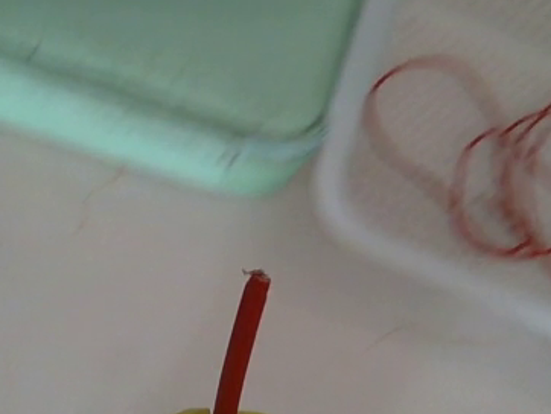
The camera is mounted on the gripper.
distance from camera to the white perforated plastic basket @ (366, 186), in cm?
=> 42.4 cm
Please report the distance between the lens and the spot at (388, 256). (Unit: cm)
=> 31.0 cm
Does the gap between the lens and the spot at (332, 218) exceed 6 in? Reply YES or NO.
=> YES
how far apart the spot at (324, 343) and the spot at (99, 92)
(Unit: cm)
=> 21.3 cm
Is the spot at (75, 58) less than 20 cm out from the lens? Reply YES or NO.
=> NO
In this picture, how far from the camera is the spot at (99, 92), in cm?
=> 31.1 cm
